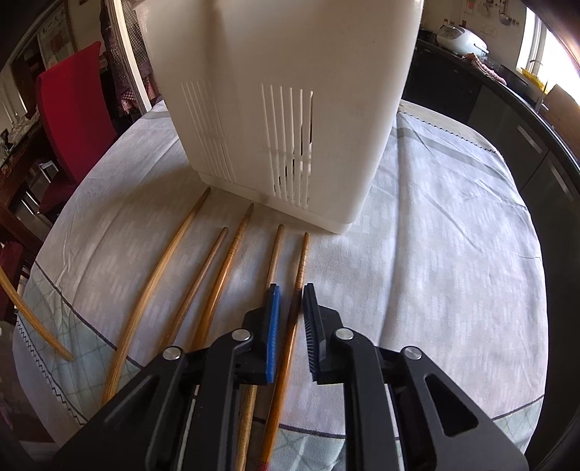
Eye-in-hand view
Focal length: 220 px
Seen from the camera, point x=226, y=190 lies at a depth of 0.169 m.
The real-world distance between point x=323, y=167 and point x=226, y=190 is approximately 0.093 m.
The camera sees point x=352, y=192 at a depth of 0.109 m.
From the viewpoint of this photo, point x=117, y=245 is 0.151 m away.
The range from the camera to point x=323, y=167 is 0.104 m.
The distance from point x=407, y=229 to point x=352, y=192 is 0.072 m.
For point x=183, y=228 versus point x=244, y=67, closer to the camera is point x=244, y=67.
